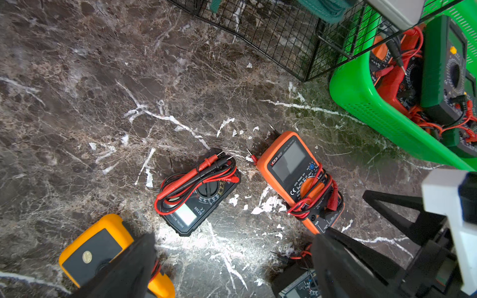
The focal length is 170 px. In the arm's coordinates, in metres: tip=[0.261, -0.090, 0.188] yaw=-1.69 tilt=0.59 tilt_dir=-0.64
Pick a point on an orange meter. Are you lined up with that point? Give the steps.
Orange meter: at (290, 169)
Going straight down, the gripper lands at: (199, 190)
Error right in the picture ≈ 0.136 m
Error up in the picture ≈ 0.025 m
Picture right, in the arm's axes = (cos(yaw), sin(yaw)) = (cos(-1.69), sin(-1.69)) = (-0.119, -0.993)
Picture up, in the arm's axes = (-sin(yaw), cos(yaw)) = (0.993, -0.119)
Move = error right × picture right + error up × picture up = 0.136 × (-0.119, -0.993) + 0.025 × (0.993, -0.119) = (0.009, -0.138) m
Target = tip + move = (0.261, -0.090) + (0.009, -0.138) = (0.270, -0.228) m
Length of the move = √(0.009² + (-0.138)²) = 0.138 m
Lined up (within 0.02 m)? 0.138 ≥ 0.02, so no
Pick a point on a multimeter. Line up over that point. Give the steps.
Multimeter: at (103, 241)
Going straight down, the gripper lands at: (199, 190)
Error right in the picture ≈ -0.114 m
Error up in the picture ≈ -0.051 m
Picture right, in the arm's axes = (cos(yaw), sin(yaw)) = (cos(-1.69), sin(-1.69)) = (-0.119, -0.993)
Picture up, in the arm's axes = (-sin(yaw), cos(yaw)) = (0.993, -0.119)
Move = error right × picture right + error up × picture up = -0.114 × (-0.119, -0.993) + (-0.051) × (0.993, -0.119) = (-0.037, 0.119) m
Target = tip + move = (0.261, -0.090) + (-0.037, 0.119) = (0.224, 0.029) m
Length of the move = √((-0.037)² + 0.119²) = 0.125 m
Already lined up (within 0.02 m)? 0.125 ≥ 0.02, so no
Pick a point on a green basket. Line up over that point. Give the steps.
Green basket: at (353, 92)
Going straight down, the gripper lands at: (199, 190)
Error right in the picture ≈ 0.233 m
Error up in the picture ≈ 0.139 m
Picture right, in the arm's axes = (cos(yaw), sin(yaw)) = (cos(-1.69), sin(-1.69)) = (-0.119, -0.993)
Picture up, in the arm's axes = (-sin(yaw), cos(yaw)) = (0.993, -0.119)
Move = error right × picture right + error up × picture up = 0.233 × (-0.119, -0.993) + 0.139 × (0.993, -0.119) = (0.110, -0.248) m
Target = tip + move = (0.261, -0.090) + (0.110, -0.248) = (0.371, -0.338) m
Length of the move = √(0.110² + (-0.248)²) = 0.271 m
Already lined up (within 0.02 m)? 0.271 ≥ 0.02, so no
